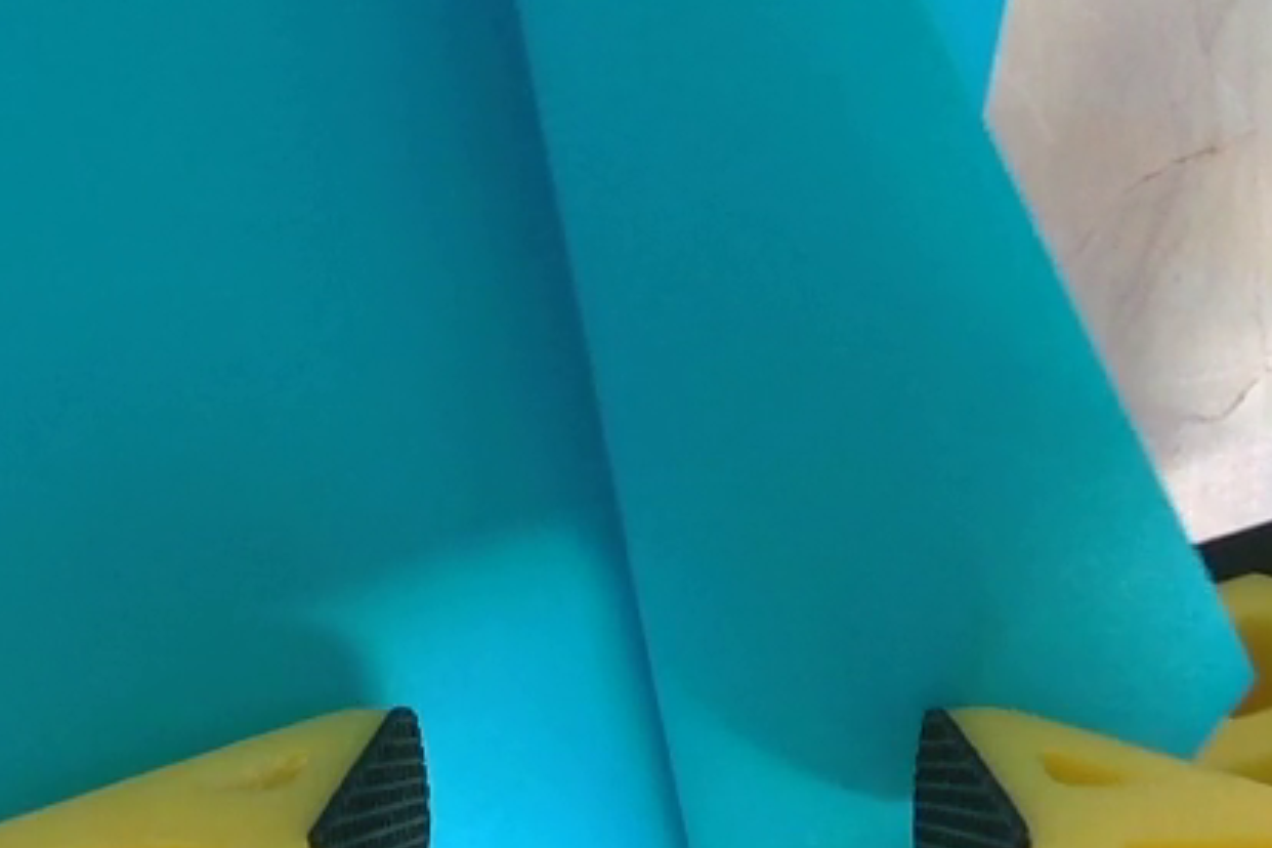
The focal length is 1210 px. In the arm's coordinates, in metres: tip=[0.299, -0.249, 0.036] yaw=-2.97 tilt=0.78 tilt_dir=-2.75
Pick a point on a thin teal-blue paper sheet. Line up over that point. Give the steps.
Thin teal-blue paper sheet: pixel (284, 450)
Going straight down, the gripper lands at: (594, 722)
Error right in the picture ≈ -0.020 m
Error up in the picture ≈ 0.029 m
Picture right, in the arm's axes = (cos(yaw), sin(yaw)) = (cos(-2.97), sin(-2.97)) = (-0.985, -0.171)
Picture up, in the arm's axes = (-sin(yaw), cos(yaw)) = (0.171, -0.985)
Move = error right · picture right + error up · picture up = -0.020 · (-0.985, -0.171) + 0.029 · (0.171, -0.985) = (0.025, -0.025) m
Goal = tip + move = (0.299, -0.249) + (0.025, -0.025) = (0.324, -0.274) m
Length of the move = √(0.025² + (-0.025)²) = 0.035 m
Lined up before moving (within 0.02 m)? 0.035 ≥ 0.02, so no
